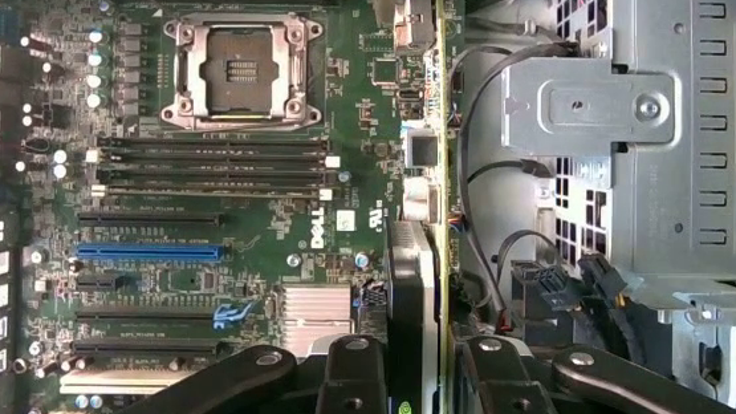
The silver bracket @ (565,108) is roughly 2 in across.
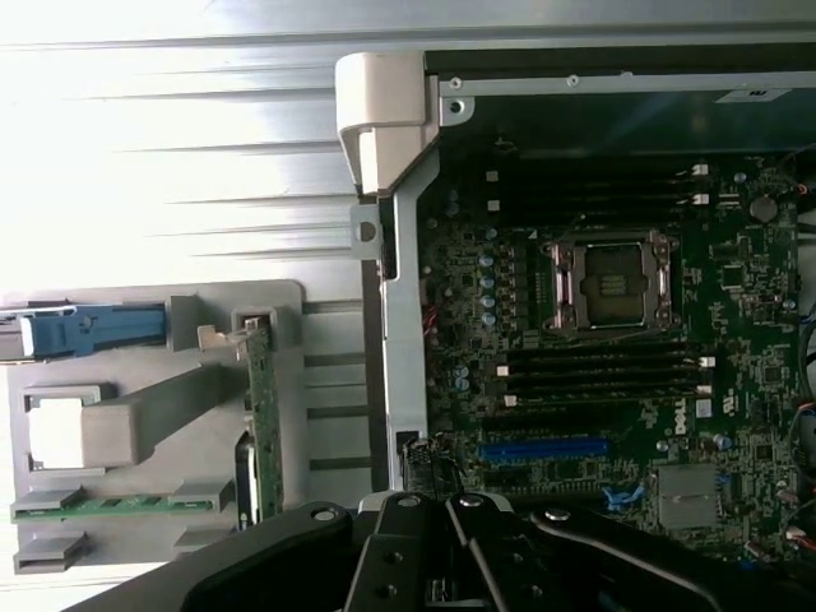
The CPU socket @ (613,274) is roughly 3 in across.
